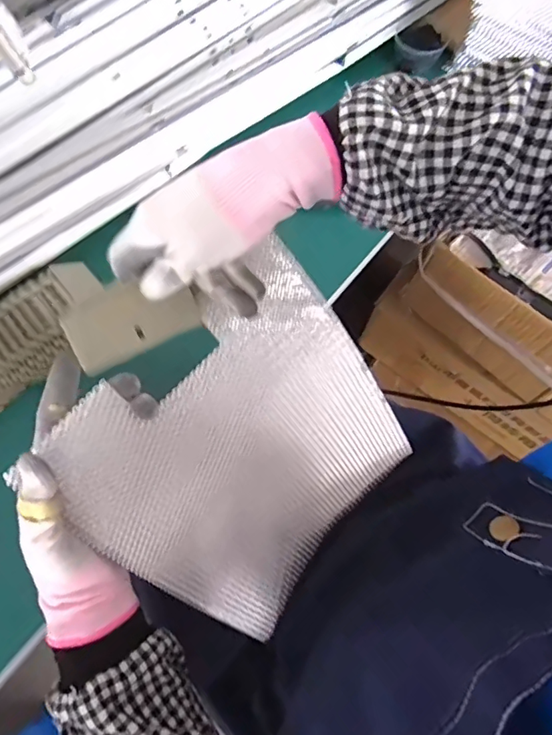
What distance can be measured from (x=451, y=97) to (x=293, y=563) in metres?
0.444

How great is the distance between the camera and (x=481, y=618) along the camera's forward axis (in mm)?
259

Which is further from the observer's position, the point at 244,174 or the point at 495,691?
the point at 244,174

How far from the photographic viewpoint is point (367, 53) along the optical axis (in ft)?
1.969

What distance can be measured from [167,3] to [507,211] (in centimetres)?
43.4

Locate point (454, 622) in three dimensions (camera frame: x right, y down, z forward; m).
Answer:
(0.090, 0.128, 0.267)

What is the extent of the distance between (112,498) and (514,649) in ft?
0.878

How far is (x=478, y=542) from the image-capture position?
0.294 meters

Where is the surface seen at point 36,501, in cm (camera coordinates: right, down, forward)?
(-15.1, 8.4, 32.0)

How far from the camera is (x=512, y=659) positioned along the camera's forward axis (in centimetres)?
23.6

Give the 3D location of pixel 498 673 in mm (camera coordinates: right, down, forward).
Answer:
(98, 134, 235)

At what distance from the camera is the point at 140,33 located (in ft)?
1.632

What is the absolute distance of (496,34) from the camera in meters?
0.540

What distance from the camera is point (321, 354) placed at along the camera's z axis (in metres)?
0.443

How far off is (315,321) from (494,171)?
0.597ft

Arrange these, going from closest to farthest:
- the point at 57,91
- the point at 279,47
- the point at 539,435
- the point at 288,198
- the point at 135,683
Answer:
the point at 288,198 → the point at 135,683 → the point at 57,91 → the point at 279,47 → the point at 539,435

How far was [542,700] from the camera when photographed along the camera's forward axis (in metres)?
0.217

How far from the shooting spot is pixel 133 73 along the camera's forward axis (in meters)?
0.504

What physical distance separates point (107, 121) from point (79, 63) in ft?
0.192

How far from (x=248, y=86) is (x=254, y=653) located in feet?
2.013

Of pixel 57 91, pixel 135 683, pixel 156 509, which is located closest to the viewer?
pixel 135 683

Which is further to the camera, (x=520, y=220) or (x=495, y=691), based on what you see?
(x=520, y=220)

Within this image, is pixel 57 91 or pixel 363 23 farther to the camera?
pixel 363 23
